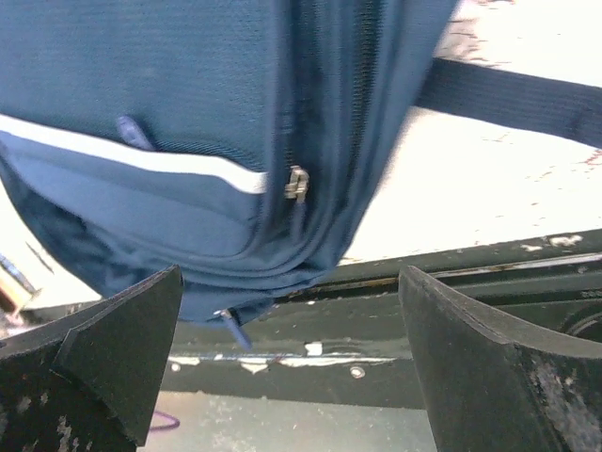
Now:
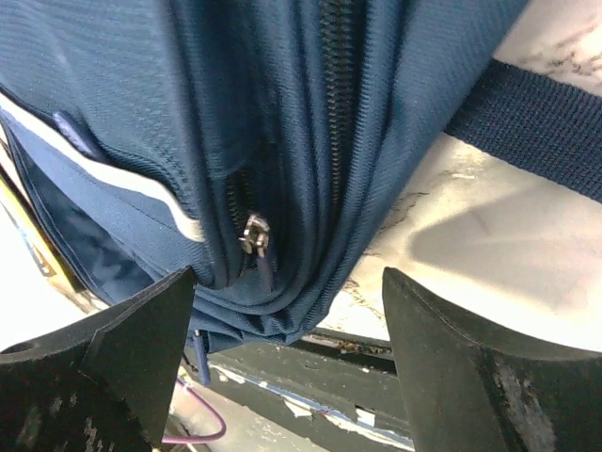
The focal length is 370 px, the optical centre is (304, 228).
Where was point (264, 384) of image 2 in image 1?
[220, 356]
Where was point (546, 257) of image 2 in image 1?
[415, 175]
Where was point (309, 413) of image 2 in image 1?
[265, 366]
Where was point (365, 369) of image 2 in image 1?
[311, 302]
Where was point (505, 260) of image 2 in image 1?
[394, 182]
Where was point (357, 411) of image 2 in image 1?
[306, 347]
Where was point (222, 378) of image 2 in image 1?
[175, 367]
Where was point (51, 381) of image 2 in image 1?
on the gripper
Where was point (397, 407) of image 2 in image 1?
[337, 327]
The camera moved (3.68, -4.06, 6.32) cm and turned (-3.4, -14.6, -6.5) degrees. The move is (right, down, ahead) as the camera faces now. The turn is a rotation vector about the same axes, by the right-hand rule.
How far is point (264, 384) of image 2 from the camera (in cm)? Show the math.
Same point in image 1: (220, 356)
Lens distortion: small
With the camera's turn undone = (220, 356) rotated by (3.4, 14.6, 6.5) degrees = (304, 324)
Disparity in y = 324 - 384 = -60 px
Pixels from centre = 324 - 228 = 96 px
Depth = (focal length * move down - pixels from centre * move ahead) / disparity = (370 * (-4.06) - 96 * 6.32) / (-60) = (-1502.2 - 606.72) / (-60) = -2108.92 / (-60) = 35.1 cm
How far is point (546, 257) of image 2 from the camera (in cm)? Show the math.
Same point in image 1: (415, 175)
Lens distortion: small
With the camera's turn undone = (415, 175) rotated by (3.4, 14.6, 6.5) degrees = (538, 165)
Disparity in y = 165 - 257 = -92 px
Pixels from centre = 165 - 228 = -63 px
Depth = (focal length * move down - pixels from centre * move ahead) / disparity = (370 * (-4.06) - (-63) * 6.32) / (-92) = (-1502.2 - (-398.16)) / (-92) = -1104.04 / (-92) = 12.0 cm
